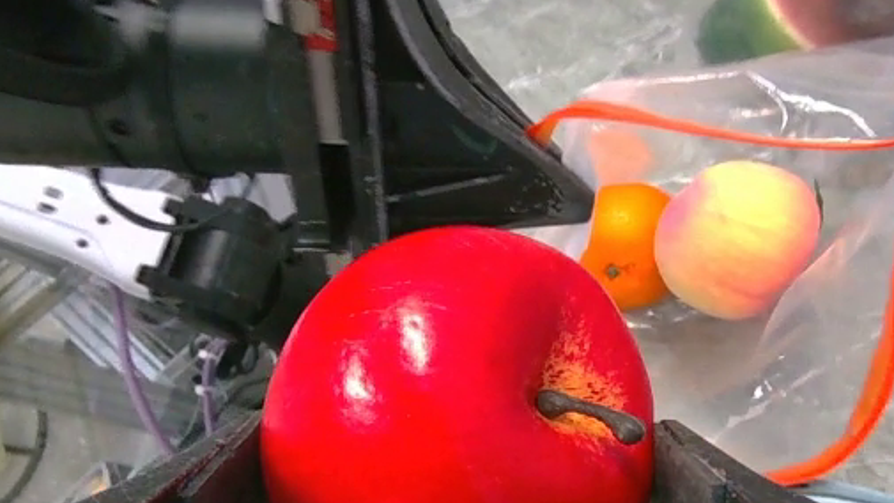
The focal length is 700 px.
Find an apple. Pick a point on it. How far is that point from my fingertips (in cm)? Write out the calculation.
Where the fingertips would meet: at (480, 422), depth ≈ 14.9 cm
Apple: at (459, 463), depth ≈ 10.9 cm
Forward = object depth − fingertip depth = 10.9 − 14.9 = -4.0 cm
Right of the fingertips ≈ -0.2 cm
Down from the fingertips ≈ 0.2 cm
Distance = √(forward² + right² + down²) = √((-4.0)² + (-0.2)² + 0.2²) = 4.0 cm
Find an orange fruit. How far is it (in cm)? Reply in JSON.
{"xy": [616, 255], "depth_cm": 39.5}
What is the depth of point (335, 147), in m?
0.208
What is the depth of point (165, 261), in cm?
42.3
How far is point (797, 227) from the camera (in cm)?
32.5
